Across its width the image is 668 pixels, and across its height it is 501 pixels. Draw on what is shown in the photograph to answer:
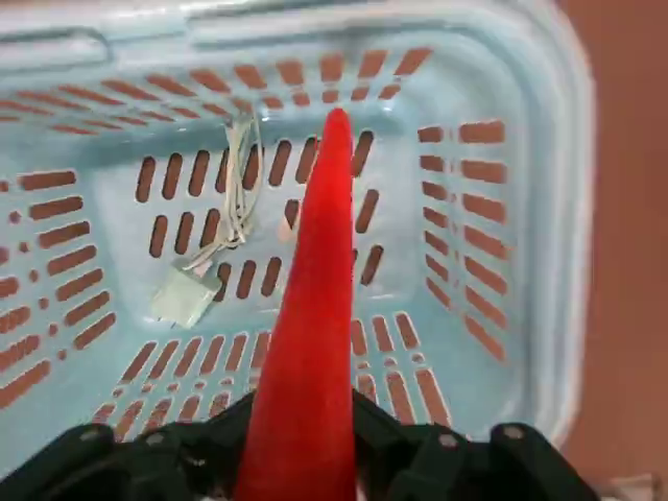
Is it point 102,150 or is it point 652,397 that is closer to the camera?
point 102,150

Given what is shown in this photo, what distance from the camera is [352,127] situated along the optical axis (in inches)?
12.45

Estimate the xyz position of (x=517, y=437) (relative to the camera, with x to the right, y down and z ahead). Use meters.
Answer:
(0.043, 0.044, 0.096)

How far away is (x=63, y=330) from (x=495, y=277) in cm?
28.2

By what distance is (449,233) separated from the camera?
0.881 ft

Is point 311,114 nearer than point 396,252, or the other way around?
point 311,114

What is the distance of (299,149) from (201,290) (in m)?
0.137

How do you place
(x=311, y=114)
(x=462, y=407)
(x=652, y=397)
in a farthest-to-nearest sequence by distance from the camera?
(x=652, y=397) > (x=311, y=114) > (x=462, y=407)

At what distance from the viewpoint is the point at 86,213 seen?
307 mm

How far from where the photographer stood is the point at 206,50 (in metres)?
0.152

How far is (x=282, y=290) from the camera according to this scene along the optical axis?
35.2 cm

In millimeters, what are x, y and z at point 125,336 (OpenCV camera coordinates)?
(-176, 68, 334)

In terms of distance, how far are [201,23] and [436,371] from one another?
23.0 centimetres

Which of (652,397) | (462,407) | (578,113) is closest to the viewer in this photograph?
(578,113)

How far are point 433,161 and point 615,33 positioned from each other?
18.2cm

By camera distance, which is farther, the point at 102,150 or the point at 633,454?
the point at 633,454

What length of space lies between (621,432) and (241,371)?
0.389 meters

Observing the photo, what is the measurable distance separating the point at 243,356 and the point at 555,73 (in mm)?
267

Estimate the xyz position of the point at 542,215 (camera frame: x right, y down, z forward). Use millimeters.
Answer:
(85, -16, 166)

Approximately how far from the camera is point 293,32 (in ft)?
0.475

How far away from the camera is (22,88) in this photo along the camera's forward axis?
6.42 inches

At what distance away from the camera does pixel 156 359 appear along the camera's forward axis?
12.48 inches

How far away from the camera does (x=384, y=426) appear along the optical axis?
0.357 ft
